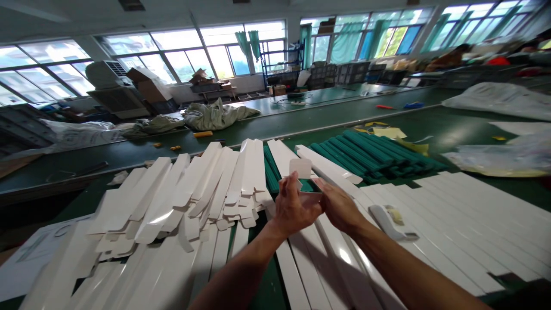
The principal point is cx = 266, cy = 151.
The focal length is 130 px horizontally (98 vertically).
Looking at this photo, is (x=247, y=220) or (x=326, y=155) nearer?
(x=247, y=220)

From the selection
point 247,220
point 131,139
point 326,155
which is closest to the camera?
point 247,220

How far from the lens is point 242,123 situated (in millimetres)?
1473

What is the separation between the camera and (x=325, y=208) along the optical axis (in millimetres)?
239

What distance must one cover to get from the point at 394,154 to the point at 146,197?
3.394 feet

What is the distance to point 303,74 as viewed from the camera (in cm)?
623.4

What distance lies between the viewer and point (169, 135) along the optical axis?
1437mm

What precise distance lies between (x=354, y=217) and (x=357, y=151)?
56.3cm

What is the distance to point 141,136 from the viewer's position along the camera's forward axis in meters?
1.42

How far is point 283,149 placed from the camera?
2.305 ft

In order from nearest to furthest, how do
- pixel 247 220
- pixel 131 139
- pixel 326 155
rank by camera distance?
1. pixel 247 220
2. pixel 326 155
3. pixel 131 139

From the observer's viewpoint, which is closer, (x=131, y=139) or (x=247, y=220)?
(x=247, y=220)

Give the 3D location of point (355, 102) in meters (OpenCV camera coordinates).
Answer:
(1.168, -0.845, 1.724)

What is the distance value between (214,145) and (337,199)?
1.875ft

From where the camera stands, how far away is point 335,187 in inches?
9.36

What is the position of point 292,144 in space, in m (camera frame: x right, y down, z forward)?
(0.180, -0.060, 0.921)

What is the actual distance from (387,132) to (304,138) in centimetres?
64.7

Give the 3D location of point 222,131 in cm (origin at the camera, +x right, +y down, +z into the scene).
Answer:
(-44.7, -26.7, 135.5)

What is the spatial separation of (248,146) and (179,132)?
1.25 meters

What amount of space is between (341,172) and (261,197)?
338 mm

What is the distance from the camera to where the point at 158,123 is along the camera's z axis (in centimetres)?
138.6

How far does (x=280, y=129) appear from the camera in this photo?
124.0cm
